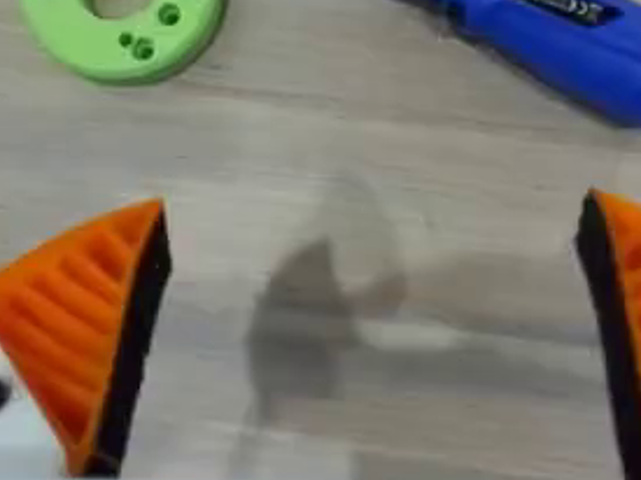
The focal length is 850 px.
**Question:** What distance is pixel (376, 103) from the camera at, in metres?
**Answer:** 0.385 m, roughly.

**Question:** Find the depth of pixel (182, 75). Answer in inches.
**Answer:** It's about 15.4 in away.

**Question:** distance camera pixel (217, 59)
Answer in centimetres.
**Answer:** 39.1 cm or so.

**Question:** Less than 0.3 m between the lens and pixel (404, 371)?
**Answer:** No

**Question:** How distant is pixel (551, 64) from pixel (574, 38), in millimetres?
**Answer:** Best guess: 15 mm.

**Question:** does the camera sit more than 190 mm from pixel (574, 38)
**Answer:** Yes

